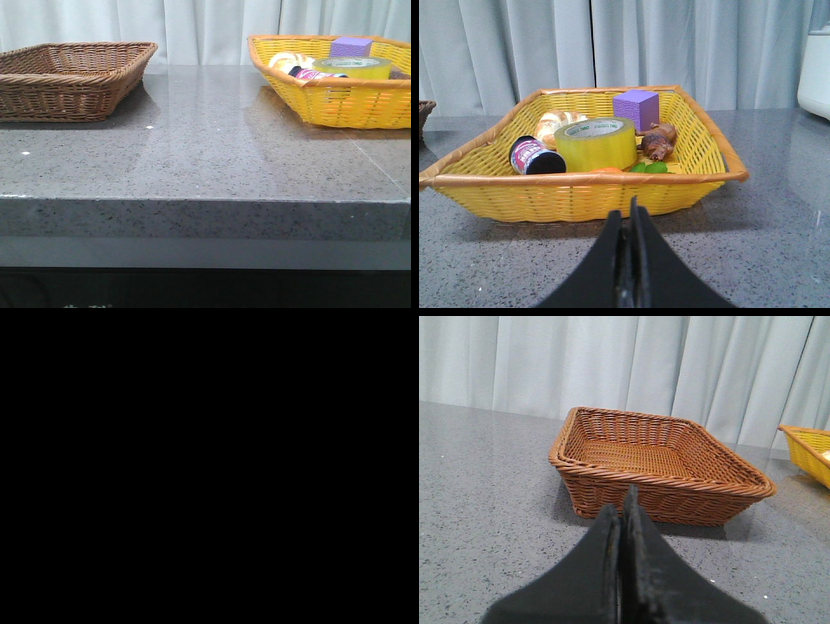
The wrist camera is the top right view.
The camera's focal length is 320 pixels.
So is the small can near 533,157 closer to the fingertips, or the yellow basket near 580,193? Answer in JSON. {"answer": "yellow basket"}
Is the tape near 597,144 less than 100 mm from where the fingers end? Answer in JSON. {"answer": false}
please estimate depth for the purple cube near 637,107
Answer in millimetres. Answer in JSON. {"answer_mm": 523}
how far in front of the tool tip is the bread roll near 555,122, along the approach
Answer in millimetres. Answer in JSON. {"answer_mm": 381}
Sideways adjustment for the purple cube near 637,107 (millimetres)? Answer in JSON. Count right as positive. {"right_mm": 18}
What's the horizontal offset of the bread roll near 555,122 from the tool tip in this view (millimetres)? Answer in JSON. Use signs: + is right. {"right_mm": -112}
